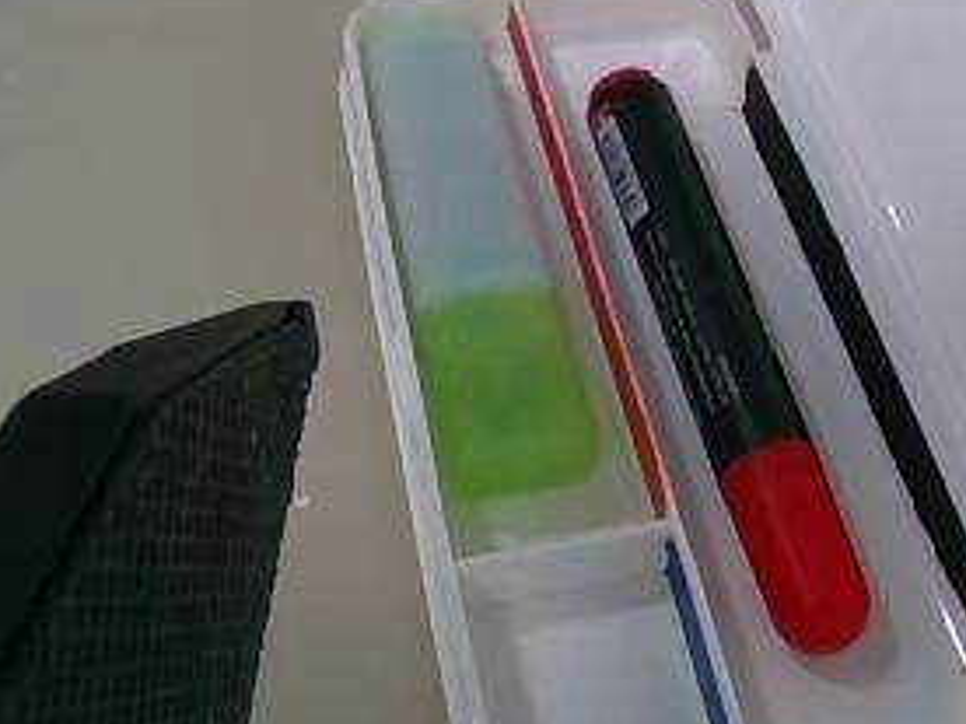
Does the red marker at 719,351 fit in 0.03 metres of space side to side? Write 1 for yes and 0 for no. 1
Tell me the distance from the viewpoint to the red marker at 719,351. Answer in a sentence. In camera coordinates, the red marker at 719,351 has a depth of 9.6 inches.
